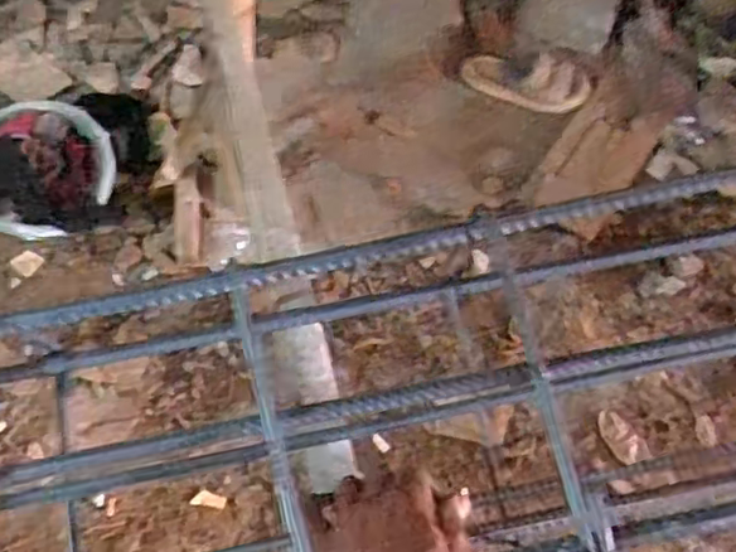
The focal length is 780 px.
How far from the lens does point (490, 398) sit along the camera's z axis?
4.634 ft

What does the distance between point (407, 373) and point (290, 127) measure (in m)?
0.550

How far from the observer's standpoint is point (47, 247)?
1.453 metres

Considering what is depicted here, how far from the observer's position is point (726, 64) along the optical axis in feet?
5.127

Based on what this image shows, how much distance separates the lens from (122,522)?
1287 mm

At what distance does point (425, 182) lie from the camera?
1519mm

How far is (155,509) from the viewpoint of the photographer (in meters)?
1.285

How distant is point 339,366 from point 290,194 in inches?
14.16

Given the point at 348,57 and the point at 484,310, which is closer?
the point at 484,310

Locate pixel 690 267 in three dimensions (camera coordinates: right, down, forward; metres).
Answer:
(0.578, -0.015, 1.407)

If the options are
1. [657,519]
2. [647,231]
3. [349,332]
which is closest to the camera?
[657,519]

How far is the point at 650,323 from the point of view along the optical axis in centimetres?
143.1

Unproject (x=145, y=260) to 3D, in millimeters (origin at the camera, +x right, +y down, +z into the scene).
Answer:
(-414, -29, 1460)

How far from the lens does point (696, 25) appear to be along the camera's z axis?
5.324ft

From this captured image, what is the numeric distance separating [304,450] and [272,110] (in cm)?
113.1

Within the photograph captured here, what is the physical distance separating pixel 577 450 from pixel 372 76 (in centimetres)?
83.7

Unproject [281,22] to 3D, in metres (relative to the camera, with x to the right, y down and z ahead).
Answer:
(-0.182, -0.534, 1.650)

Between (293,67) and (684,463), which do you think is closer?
(684,463)

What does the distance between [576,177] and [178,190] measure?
30.64 inches

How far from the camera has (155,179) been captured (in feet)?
4.796

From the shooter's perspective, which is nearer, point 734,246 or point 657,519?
point 657,519

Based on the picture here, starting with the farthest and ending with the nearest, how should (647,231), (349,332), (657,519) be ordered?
(647,231) > (349,332) > (657,519)

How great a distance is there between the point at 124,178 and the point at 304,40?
475 mm
